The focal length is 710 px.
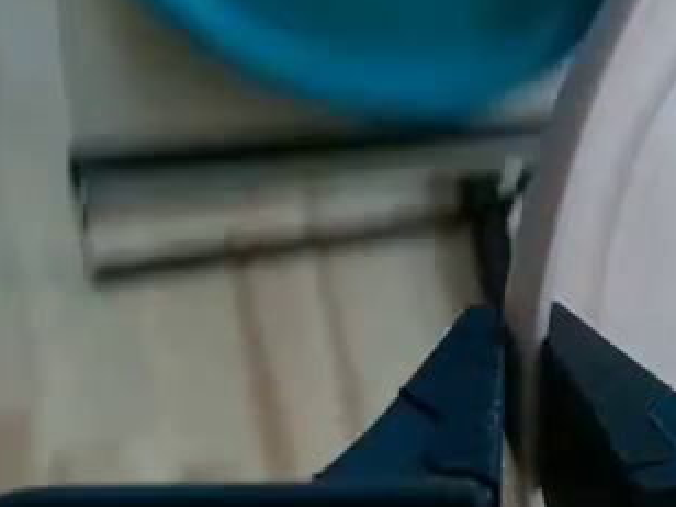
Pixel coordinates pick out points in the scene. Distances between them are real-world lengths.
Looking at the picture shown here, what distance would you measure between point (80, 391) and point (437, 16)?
0.777ft

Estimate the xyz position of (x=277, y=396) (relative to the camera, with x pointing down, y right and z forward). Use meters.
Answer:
(0.072, -0.029, 0.376)

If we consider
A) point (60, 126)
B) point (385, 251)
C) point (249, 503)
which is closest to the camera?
point (249, 503)

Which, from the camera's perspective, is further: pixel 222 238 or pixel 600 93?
pixel 222 238

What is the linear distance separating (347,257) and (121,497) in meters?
0.361

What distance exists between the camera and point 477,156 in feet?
0.780

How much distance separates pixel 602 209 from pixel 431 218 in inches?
11.78

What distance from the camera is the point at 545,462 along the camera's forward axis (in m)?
0.086

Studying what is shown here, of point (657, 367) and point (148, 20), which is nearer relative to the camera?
point (657, 367)

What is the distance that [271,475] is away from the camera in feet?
1.210

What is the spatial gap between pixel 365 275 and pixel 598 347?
31.6cm

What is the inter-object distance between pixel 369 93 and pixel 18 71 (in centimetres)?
23.0

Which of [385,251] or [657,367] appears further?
[385,251]

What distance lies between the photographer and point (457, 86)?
21.7 centimetres

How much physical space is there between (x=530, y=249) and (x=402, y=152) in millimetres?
135

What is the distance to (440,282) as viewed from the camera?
412 millimetres

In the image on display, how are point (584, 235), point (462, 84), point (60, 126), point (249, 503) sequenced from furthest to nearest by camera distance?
point (60, 126), point (462, 84), point (584, 235), point (249, 503)

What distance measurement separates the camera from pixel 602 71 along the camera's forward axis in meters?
0.092

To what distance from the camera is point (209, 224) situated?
38.0 cm

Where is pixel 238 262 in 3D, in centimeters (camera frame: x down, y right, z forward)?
(0.4, -4.9, 38.1)

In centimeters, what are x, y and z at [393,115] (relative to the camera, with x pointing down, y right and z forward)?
(-4.1, 1.7, 21.0)

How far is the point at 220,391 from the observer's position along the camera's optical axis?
0.368m

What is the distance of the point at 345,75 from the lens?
209 millimetres
